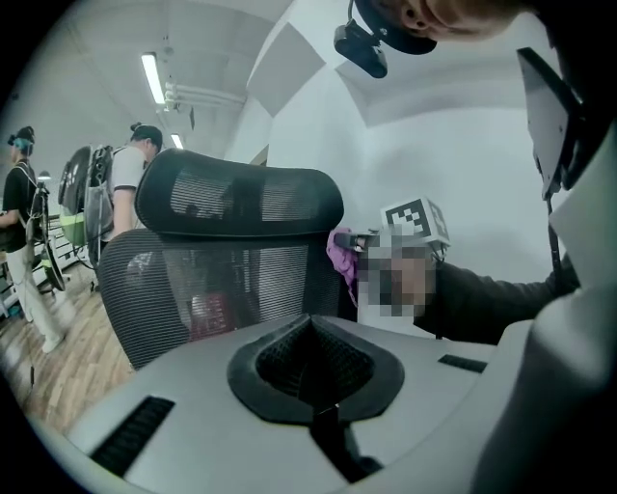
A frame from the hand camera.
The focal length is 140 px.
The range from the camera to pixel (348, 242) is 10.1 inches.
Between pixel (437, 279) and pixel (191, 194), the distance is 15.4 inches.
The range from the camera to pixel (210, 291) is 8.6 inches.
